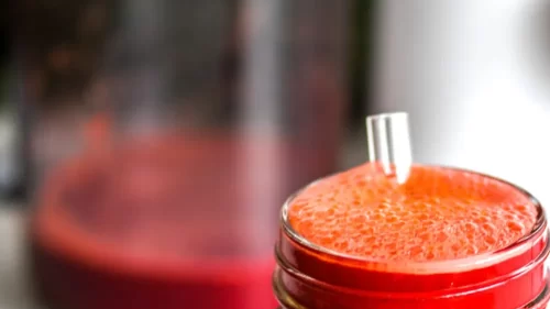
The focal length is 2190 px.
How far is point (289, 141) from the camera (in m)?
0.777
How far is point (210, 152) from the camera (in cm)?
79.7
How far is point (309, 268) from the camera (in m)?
0.503
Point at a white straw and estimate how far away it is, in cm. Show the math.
Location: (391, 144)
Opposite edges: (383, 114), (400, 184)
Apparent span = √((400 - 383)² + (184 - 114)²) = 72 px
True span ≈ 1.7 cm
Depth = focal length · true span / apparent span = 2190 · 1.7 / 72 = 51.7 cm
